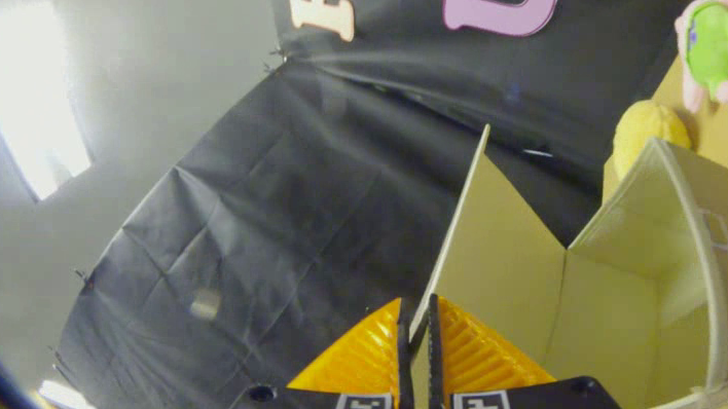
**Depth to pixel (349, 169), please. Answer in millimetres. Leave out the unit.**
998

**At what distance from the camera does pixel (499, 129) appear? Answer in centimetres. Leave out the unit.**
102

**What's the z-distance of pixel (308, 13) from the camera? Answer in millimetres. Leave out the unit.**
1101

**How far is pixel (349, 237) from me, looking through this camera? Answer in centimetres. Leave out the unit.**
87

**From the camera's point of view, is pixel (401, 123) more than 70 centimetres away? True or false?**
true

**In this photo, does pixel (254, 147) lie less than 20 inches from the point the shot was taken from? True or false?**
false

